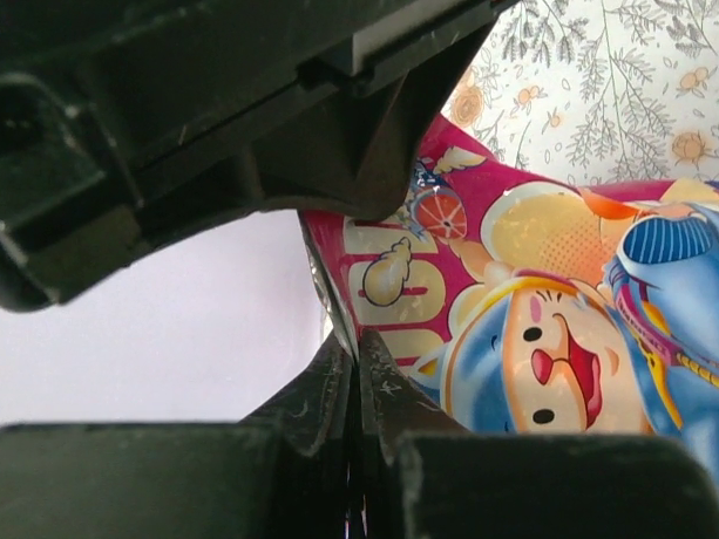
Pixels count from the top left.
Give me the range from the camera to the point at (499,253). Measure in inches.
Approximately 6.8 in.

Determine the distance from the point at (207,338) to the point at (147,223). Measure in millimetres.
I get 530 mm.

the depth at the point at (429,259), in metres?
I'd say 0.165 m.

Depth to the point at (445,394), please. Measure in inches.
Roughly 6.2 in from the viewpoint.

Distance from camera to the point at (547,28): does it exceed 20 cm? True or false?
true

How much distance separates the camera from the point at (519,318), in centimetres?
Looks like 16.6 cm.

